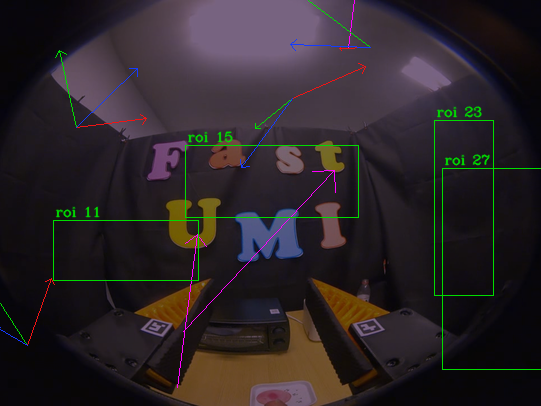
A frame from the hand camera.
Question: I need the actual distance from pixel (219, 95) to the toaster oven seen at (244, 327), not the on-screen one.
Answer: approx 2486 millimeters

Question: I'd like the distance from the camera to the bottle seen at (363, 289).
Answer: It's 632 millimeters away.

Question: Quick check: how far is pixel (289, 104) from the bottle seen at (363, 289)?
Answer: approx 2288 millimeters

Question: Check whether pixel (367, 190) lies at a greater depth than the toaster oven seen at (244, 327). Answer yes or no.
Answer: Yes.

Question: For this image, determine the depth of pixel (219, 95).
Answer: Approximately 1854 millimeters.

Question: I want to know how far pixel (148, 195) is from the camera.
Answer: Maybe 980 millimeters.

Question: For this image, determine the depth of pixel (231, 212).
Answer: Looks like 1017 millimeters.

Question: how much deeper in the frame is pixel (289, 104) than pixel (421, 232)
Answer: My estimate is 1285 millimeters.

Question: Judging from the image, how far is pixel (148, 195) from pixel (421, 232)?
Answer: That's roughly 1598 millimeters.

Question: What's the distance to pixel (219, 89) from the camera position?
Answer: Looks like 1787 millimeters.

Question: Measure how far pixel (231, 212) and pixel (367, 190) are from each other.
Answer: Roughly 874 millimeters in a straight line.

